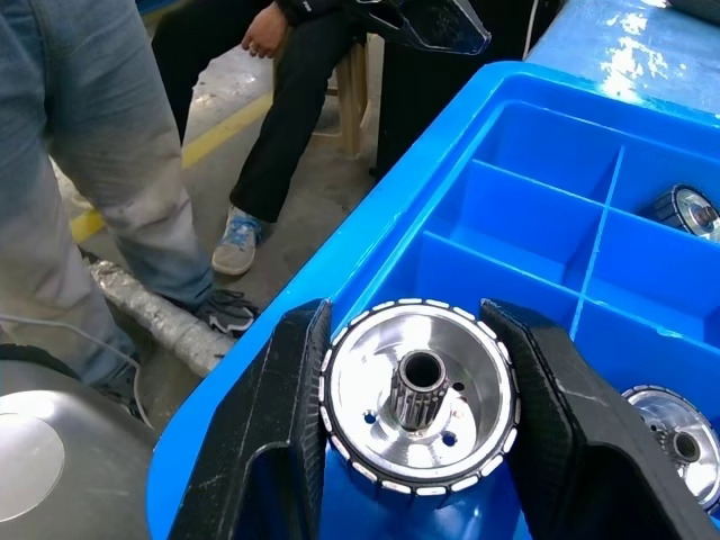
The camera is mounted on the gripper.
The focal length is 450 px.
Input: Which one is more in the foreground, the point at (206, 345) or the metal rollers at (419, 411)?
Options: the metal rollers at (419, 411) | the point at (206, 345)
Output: the metal rollers at (419, 411)
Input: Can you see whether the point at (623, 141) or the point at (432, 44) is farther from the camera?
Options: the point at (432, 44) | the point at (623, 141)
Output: the point at (623, 141)
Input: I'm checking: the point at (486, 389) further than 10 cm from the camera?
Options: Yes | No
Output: No
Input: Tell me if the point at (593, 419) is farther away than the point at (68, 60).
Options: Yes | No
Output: No
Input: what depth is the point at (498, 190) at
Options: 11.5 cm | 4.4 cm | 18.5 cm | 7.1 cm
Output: 18.5 cm
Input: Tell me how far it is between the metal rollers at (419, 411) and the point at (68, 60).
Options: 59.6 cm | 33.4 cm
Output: 59.6 cm
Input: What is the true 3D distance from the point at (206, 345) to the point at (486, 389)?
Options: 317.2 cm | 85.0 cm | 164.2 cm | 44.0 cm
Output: 85.0 cm
